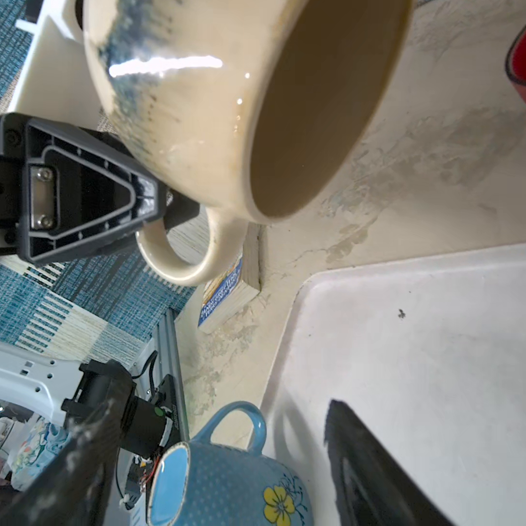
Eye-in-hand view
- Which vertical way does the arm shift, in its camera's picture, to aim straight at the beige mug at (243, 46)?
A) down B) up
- B) up
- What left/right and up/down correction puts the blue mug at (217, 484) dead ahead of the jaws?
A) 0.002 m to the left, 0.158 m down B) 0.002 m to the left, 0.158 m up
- A) 0.002 m to the left, 0.158 m down
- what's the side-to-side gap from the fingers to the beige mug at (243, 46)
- 0.005 m to the right.
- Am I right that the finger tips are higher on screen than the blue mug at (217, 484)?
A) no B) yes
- B) yes
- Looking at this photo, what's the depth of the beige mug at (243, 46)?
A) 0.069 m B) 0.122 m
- A) 0.069 m
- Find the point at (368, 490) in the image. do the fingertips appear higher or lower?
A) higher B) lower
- A) higher
